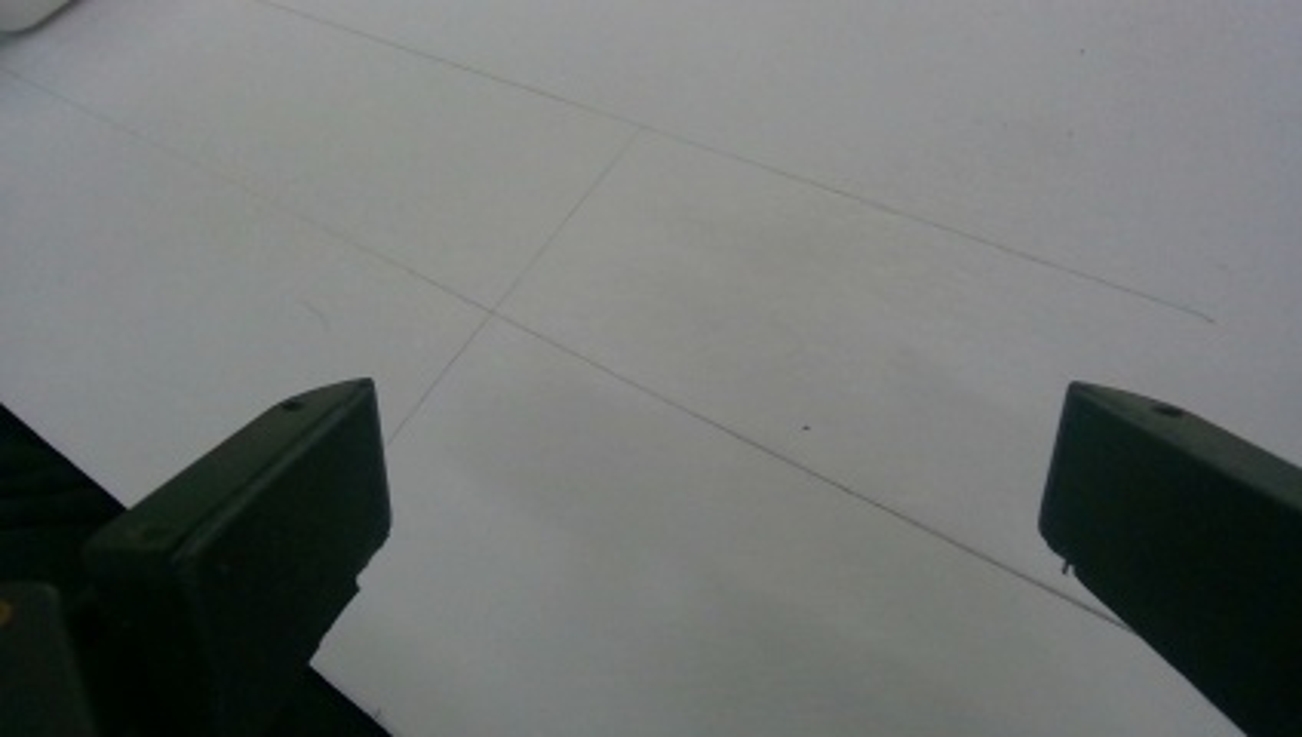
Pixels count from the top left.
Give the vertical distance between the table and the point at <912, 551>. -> 0.000 m
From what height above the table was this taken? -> 0.176 m
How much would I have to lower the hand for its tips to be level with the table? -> 0.073 m
